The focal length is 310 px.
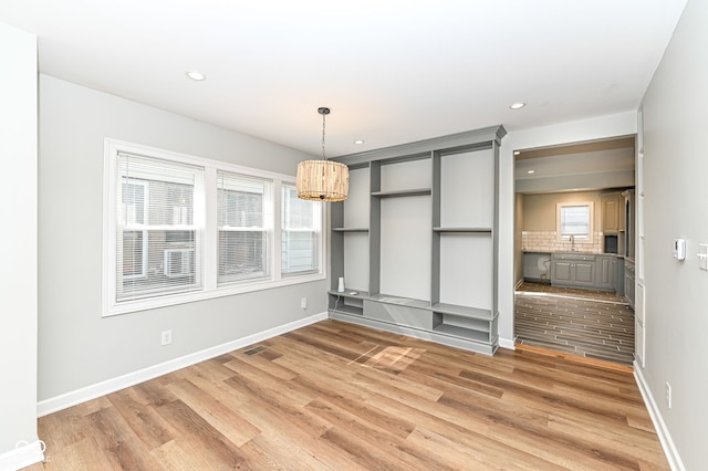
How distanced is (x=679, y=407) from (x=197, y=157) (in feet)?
13.9

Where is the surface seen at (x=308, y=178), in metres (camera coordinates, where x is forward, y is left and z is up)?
(2.69, 0.40, 0.49)

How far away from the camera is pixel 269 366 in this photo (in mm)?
3205

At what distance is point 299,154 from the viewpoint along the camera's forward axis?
452 cm

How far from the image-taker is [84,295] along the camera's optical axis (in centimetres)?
257

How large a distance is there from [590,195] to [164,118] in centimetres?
913

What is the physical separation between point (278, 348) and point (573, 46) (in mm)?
3828

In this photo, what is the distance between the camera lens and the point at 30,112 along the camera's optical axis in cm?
193

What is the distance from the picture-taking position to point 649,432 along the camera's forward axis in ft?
6.99

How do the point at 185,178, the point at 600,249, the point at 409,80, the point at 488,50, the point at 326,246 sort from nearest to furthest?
the point at 488,50, the point at 409,80, the point at 185,178, the point at 326,246, the point at 600,249

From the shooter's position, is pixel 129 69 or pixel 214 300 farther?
pixel 214 300

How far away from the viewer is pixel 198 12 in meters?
1.72

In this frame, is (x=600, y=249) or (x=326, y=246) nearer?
(x=326, y=246)

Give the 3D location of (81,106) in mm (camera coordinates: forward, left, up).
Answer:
(2568, 2252, 1064)

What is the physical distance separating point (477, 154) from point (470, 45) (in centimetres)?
213

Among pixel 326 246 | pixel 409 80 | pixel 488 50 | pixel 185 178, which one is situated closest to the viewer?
pixel 488 50

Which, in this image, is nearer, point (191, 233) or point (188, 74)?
point (188, 74)

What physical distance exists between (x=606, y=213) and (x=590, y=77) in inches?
265

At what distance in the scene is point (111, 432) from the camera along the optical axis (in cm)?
216

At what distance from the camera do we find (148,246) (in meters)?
2.97

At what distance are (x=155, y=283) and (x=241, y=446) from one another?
5.97ft

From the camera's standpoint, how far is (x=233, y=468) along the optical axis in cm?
183

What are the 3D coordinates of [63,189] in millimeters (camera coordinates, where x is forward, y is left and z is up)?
(2467, 2303, 364)
